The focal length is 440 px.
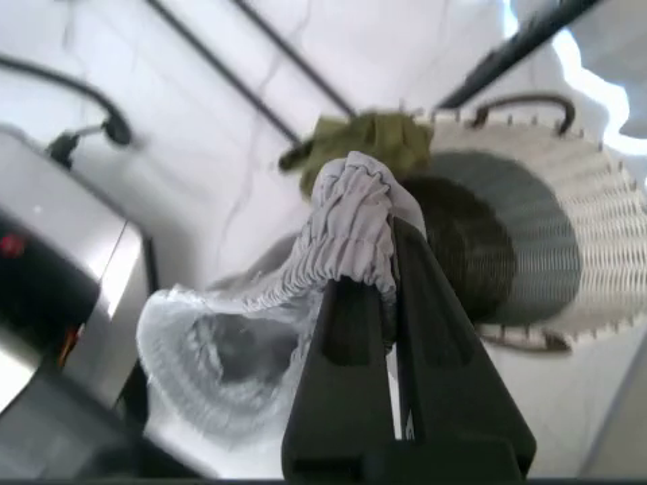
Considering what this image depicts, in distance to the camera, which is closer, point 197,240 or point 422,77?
point 197,240

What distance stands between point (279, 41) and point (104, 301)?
700mm

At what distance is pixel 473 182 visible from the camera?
2.791ft

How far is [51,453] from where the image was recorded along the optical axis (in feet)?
1.303

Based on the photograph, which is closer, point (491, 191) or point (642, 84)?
point (491, 191)

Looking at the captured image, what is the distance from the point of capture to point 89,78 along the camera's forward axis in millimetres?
919

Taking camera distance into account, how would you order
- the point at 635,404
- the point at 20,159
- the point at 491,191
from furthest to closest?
the point at 635,404
the point at 491,191
the point at 20,159

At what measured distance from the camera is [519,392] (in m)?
1.063

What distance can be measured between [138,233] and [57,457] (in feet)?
1.107

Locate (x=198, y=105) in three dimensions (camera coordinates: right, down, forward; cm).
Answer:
(-27.0, -29.8, 96.4)

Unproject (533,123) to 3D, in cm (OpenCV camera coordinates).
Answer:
(28.7, -16.3, 58.2)

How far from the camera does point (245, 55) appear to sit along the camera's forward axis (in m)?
0.997

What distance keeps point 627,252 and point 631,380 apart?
643 mm

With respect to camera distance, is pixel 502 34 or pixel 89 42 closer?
pixel 89 42

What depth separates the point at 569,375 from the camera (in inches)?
43.44

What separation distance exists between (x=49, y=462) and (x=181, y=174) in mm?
645

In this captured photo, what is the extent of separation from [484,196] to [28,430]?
80.9 cm

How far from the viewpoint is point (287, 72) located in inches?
39.89

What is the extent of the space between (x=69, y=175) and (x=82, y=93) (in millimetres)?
347

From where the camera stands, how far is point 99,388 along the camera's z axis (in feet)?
2.077

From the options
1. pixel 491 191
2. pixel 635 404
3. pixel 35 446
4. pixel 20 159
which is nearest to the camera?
pixel 35 446

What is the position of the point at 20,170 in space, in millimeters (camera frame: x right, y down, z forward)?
(-430, -103, 636)

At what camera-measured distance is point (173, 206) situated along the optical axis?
0.929 metres
